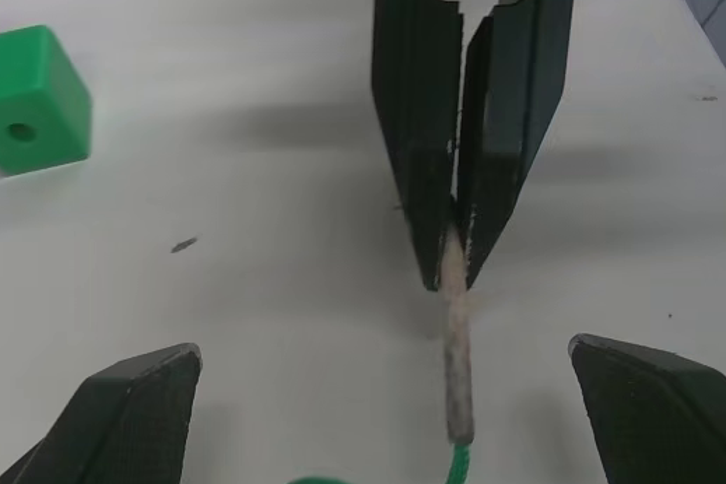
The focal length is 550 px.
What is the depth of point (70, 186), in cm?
17.0
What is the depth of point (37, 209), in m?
0.17
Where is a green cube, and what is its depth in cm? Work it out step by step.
Pixel: (21, 97)
Edge pixels: (4, 33), (33, 170)
Apparent size = sqrt((33 - 4)**2 + (170 - 33)**2) = 140 px
Real size ~ 4.0 cm
Distance from the camera = focal length * real size / apparent size = 550 * 4.0 / 140 = 15.7 cm
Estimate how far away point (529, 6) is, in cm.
9.4
